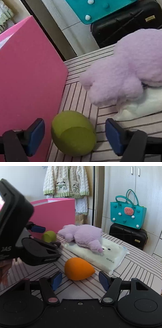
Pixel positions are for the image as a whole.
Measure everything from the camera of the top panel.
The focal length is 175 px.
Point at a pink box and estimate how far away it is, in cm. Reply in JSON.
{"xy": [11, 87], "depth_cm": 16.0}
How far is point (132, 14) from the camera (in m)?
0.682
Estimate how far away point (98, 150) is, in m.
0.152
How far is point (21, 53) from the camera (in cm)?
18.7
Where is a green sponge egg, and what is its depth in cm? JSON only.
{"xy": [73, 136], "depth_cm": 14.2}
